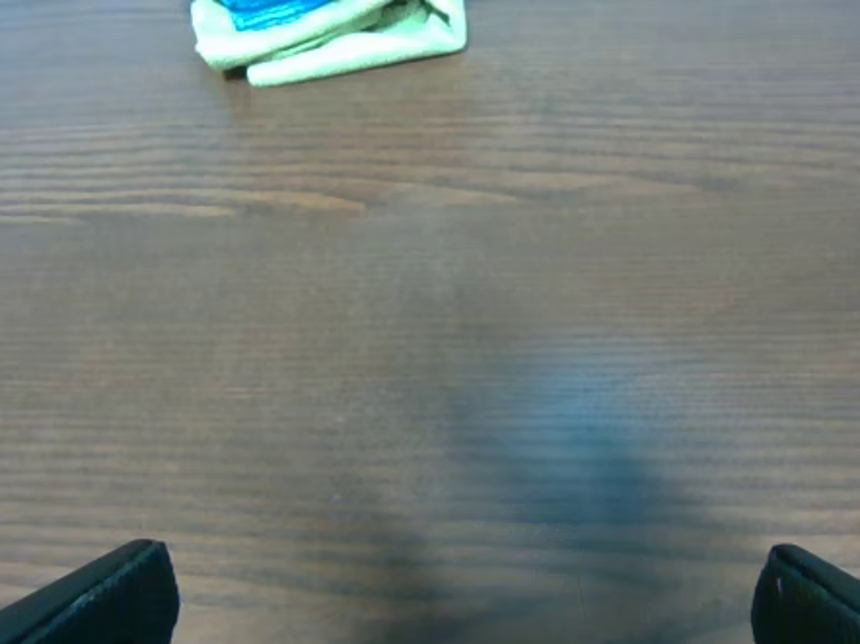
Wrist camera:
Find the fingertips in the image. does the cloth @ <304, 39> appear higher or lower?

higher

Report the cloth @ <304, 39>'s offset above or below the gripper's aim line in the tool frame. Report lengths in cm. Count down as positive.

-7.4

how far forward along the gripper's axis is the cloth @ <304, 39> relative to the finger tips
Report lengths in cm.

32.1

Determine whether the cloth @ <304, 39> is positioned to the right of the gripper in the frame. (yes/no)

no

